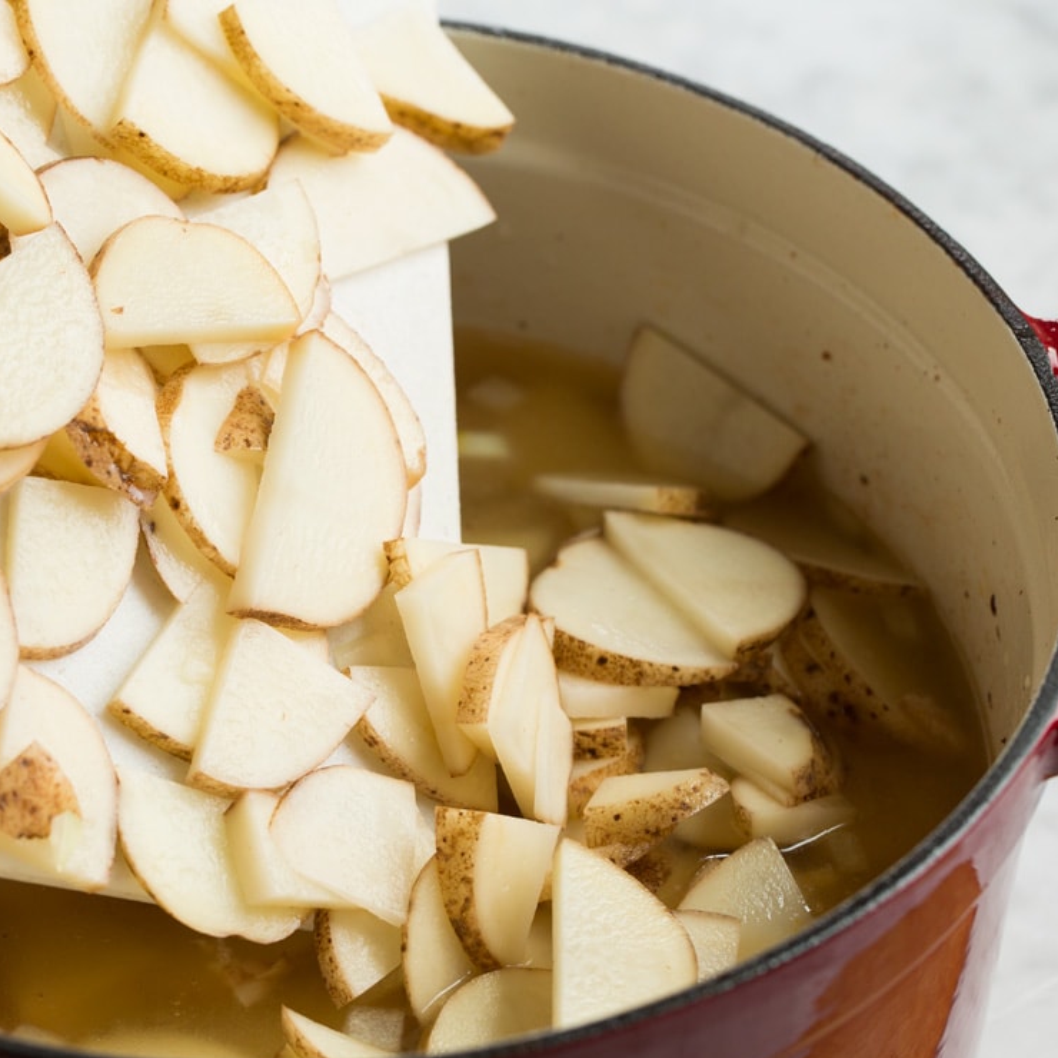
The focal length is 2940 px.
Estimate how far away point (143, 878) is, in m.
0.540
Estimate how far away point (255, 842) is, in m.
0.545
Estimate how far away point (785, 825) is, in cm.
60.8
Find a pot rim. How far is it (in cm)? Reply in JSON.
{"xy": [662, 1010], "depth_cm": 47.0}
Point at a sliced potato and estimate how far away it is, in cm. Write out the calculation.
Position in the image: (316, 513)
Endpoints: (302, 625), (342, 349)
Apparent size = √((342 - 302)² + (625 - 349)²) = 279 px
Physical size ≈ 5.5 cm
Depth = focal length · physical size / apparent size = 2940 · 5.5 / 279 = 58.0 cm
